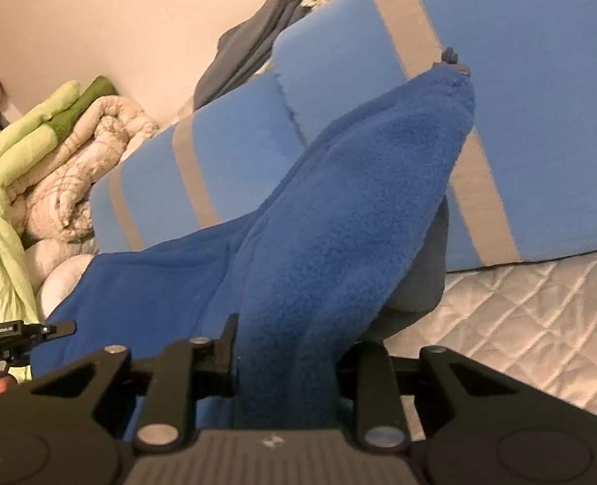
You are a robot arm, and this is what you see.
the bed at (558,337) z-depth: 294 millimetres.
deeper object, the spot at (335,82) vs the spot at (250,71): The spot at (250,71).
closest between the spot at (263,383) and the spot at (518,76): The spot at (263,383).
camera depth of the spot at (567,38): 230 millimetres.
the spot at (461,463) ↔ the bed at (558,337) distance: 333 millimetres.
